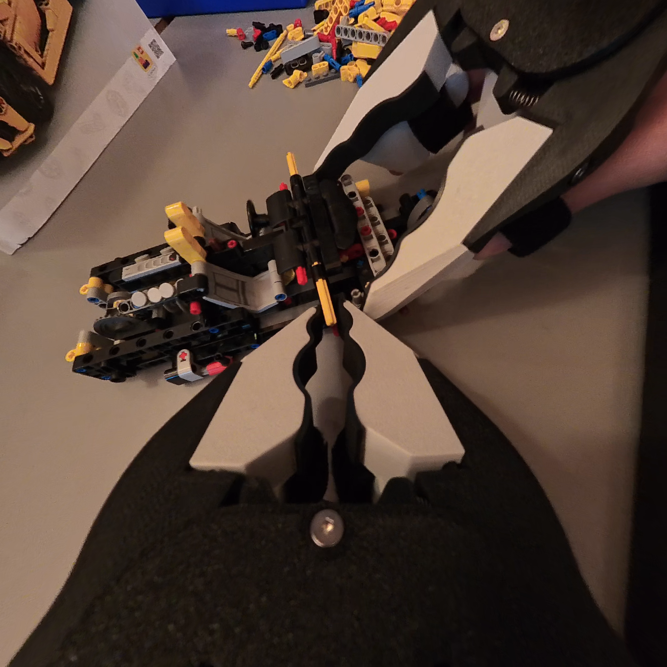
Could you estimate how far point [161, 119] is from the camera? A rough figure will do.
About 0.28m
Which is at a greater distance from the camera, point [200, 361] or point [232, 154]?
Point [232, 154]
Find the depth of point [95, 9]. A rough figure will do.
About 0.25m
